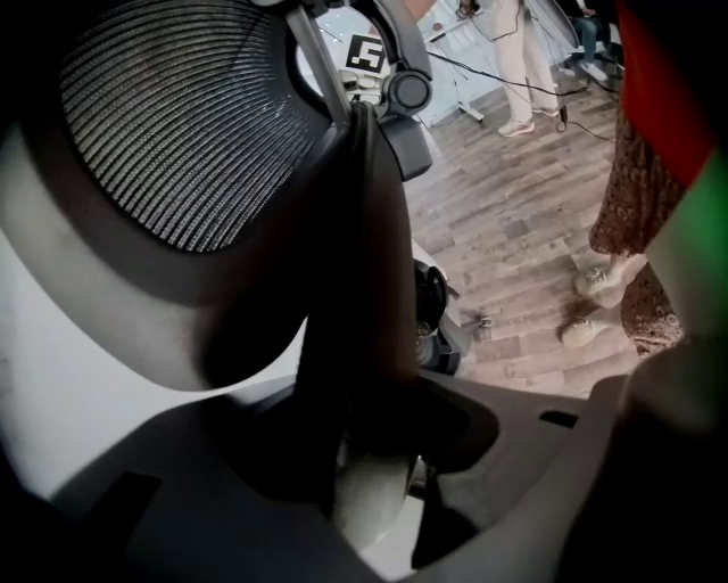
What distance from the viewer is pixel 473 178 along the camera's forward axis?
40.37 inches

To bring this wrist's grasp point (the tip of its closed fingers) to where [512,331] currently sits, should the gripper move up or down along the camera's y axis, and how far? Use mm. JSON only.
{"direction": "down", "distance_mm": 150}

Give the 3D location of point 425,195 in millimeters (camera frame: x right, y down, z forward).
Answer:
(544, -836, 1349)

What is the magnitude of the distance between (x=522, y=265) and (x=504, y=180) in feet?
2.089

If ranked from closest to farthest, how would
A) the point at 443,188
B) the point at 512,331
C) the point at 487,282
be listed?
1. the point at 512,331
2. the point at 487,282
3. the point at 443,188

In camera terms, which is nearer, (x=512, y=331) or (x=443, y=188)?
(x=512, y=331)

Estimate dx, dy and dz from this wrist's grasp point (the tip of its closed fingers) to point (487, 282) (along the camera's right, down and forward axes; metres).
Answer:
(0.672, -0.094, 0.719)

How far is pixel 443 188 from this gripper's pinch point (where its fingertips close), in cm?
156.5

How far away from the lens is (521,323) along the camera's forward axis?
649 mm

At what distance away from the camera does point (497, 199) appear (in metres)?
0.864

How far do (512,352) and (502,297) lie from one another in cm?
28.0

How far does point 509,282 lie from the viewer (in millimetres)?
740

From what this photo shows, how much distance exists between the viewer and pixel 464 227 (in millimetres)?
1012

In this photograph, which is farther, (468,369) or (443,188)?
(443,188)

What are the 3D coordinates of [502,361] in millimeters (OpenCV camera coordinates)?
(672, 347, 668)

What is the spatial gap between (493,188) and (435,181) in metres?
0.550

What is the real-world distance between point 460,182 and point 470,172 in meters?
0.124

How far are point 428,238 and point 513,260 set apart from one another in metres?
0.615

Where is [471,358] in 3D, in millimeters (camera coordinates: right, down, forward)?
(568, 359, 788)

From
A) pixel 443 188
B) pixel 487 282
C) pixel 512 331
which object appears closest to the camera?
pixel 512 331

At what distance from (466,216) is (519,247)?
1.370 ft

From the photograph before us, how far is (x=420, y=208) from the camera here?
135.9 centimetres

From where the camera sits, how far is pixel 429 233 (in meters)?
1.220

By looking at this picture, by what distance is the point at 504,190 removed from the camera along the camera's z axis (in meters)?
0.835

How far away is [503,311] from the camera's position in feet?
2.399
